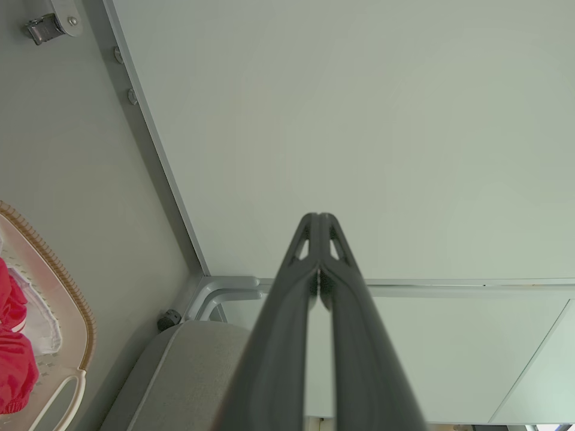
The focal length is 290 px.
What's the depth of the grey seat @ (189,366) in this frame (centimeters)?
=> 64.7 cm
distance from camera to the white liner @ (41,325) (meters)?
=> 0.428 m
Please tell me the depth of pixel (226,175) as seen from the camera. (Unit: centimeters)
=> 74.5 cm
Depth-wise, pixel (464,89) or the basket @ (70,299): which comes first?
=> The basket @ (70,299)
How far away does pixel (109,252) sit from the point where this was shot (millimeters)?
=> 671 mm
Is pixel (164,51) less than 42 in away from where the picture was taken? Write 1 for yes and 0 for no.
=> 1
